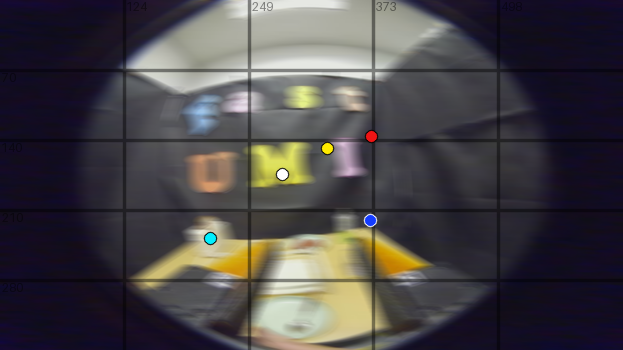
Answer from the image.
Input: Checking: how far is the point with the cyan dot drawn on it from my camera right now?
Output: The point with the cyan dot drawn on it sits about 0.539m away.
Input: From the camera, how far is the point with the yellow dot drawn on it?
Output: Depth: 0.976m.
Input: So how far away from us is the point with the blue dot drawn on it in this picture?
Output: Estimated at 0.999m.
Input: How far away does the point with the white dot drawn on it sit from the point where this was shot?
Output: About 0.923m.
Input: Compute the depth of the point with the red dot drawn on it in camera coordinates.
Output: Depth: 1.031m.
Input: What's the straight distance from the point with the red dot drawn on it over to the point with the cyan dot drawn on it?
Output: roughly 1.194m
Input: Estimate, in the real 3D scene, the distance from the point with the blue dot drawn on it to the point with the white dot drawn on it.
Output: Looks like 0.681m.
